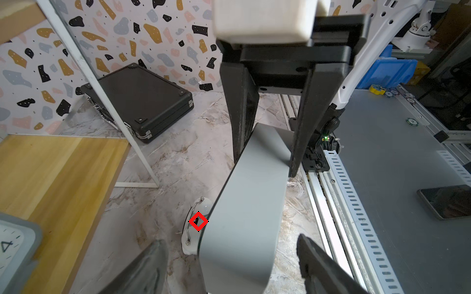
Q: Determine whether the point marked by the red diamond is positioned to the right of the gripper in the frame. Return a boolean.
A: False
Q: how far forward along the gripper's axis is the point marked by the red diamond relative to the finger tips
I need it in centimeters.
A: Along where the gripper points, the separation between its tips and the point marked by the red diamond is 13.6 centimeters.
